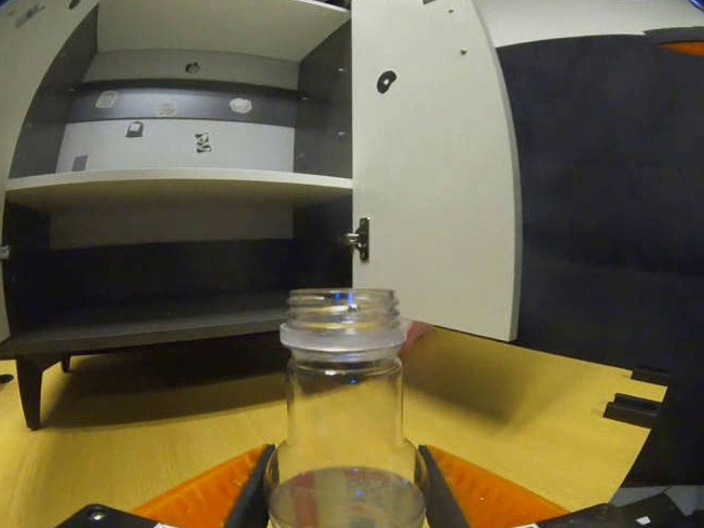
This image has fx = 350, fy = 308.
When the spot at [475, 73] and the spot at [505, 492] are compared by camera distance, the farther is the spot at [475, 73].
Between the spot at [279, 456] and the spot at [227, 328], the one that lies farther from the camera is the spot at [227, 328].
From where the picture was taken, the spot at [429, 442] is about 31.4 centimeters away.
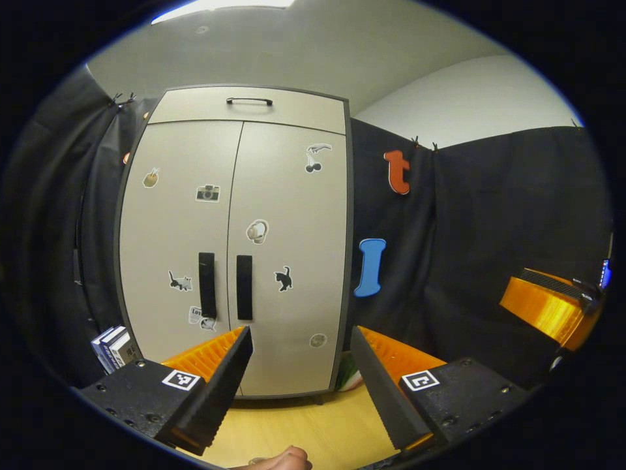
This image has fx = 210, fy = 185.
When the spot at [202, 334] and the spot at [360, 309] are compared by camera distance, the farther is the spot at [360, 309].
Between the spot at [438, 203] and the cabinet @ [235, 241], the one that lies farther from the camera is the spot at [438, 203].
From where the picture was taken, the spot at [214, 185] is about 36.4 centimeters away.
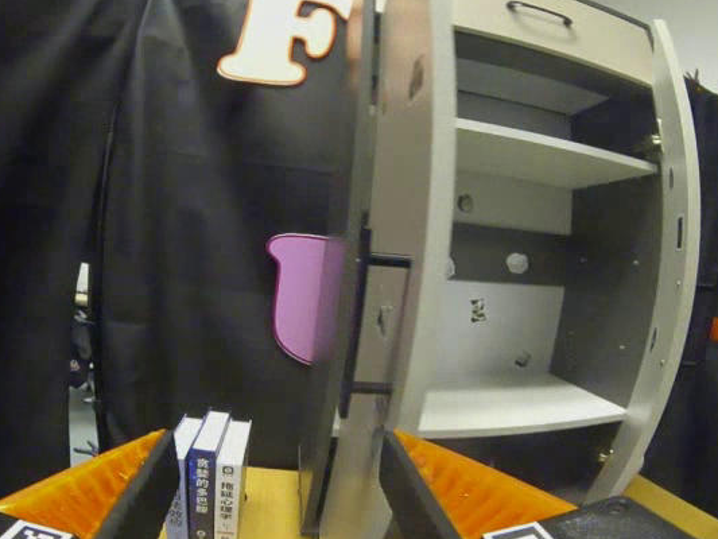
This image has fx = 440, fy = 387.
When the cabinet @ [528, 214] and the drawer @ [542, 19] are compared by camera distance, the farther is the cabinet.
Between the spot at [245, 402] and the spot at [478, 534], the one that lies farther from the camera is the spot at [245, 402].
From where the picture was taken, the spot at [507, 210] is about 79.5 centimeters away.
